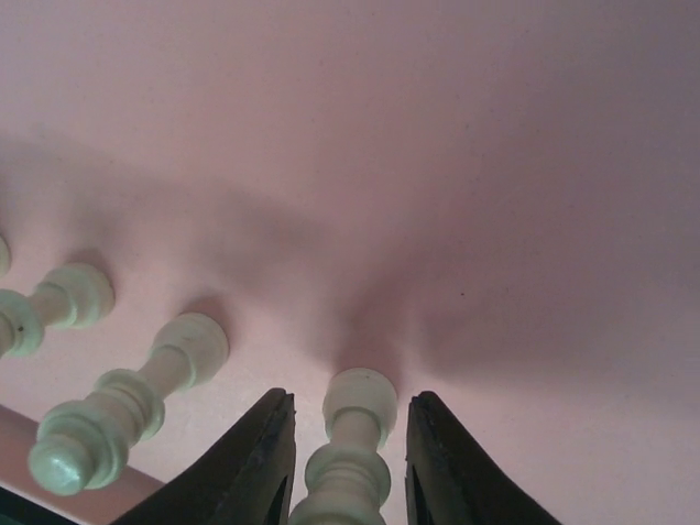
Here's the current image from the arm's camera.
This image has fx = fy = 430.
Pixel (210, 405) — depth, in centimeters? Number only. 11.8
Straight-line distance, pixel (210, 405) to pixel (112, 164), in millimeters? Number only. 68
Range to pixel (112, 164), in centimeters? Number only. 10.5
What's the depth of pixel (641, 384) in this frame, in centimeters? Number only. 10.0
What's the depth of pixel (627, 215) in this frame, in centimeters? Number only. 9.1
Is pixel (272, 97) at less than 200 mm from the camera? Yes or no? yes
